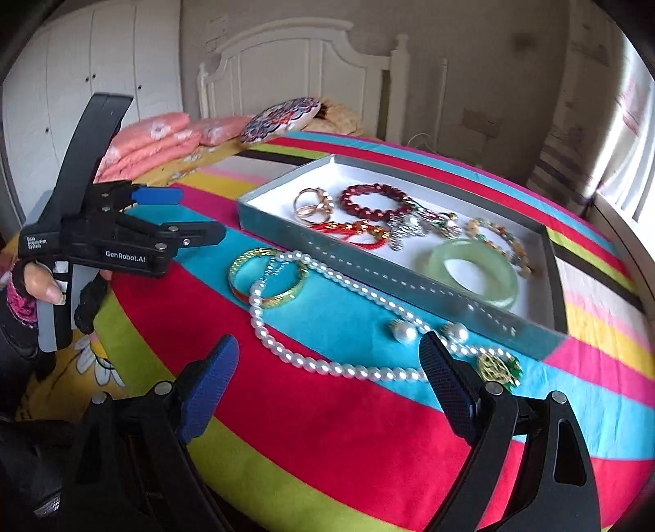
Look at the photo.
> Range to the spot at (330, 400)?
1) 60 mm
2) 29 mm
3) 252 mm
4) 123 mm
4)
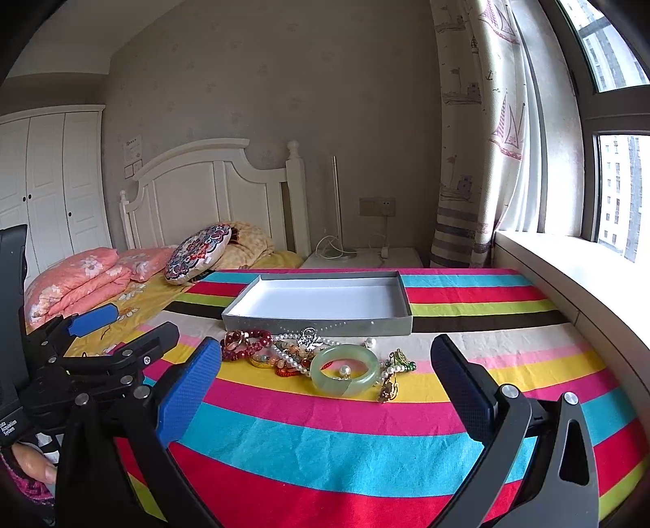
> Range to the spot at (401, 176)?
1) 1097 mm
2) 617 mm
1)
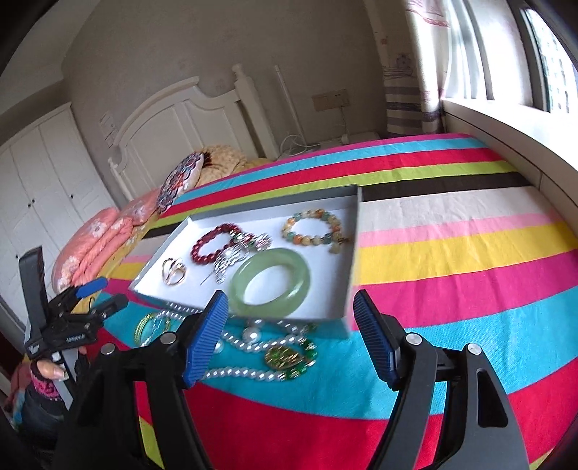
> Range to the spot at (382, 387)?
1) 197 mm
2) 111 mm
2)
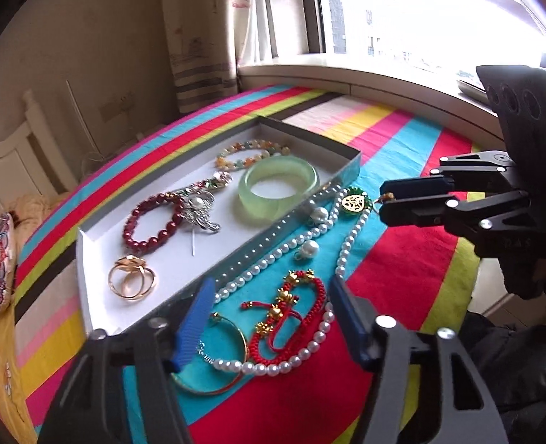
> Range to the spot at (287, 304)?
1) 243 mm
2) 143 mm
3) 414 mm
2)
